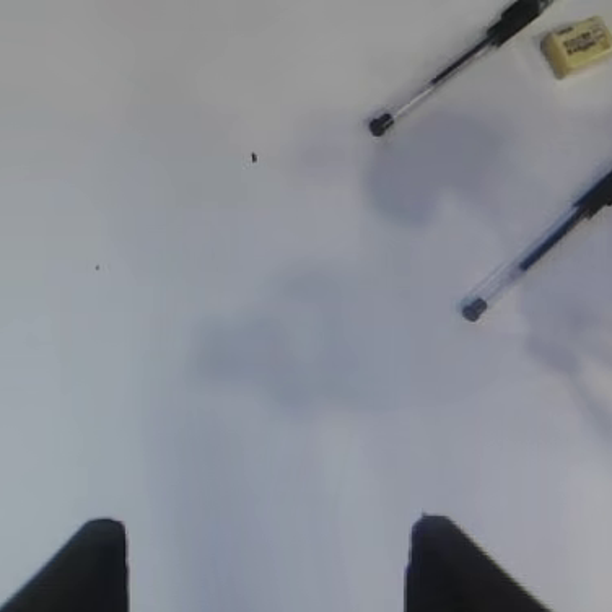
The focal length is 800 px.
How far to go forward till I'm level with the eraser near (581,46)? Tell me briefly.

About 0.336 m.

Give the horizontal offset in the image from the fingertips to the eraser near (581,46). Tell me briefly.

0.160 m to the right or so.

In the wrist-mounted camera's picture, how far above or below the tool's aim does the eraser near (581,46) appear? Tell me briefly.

Moving 0.076 m up aligns it.

